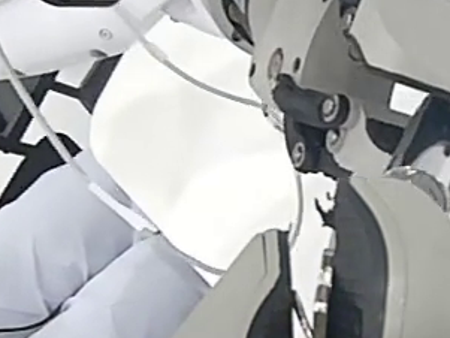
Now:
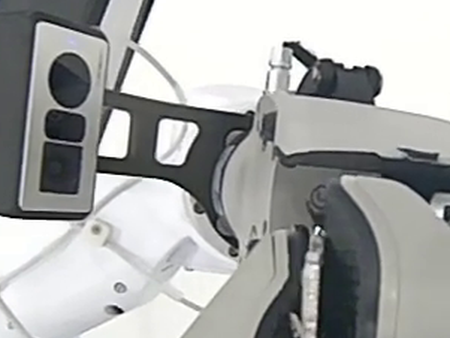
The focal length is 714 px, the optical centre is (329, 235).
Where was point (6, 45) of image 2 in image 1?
moved
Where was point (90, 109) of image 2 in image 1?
moved
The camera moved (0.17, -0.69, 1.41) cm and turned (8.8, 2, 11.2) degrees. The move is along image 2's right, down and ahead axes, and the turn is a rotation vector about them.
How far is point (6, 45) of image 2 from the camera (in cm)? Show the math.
In image 1: it moved, so can't triangulate
Estimated depth ≈ 26.0 cm
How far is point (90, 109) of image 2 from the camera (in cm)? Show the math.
In image 1: it moved, so can't triangulate
Estimated depth ≈ 27.8 cm
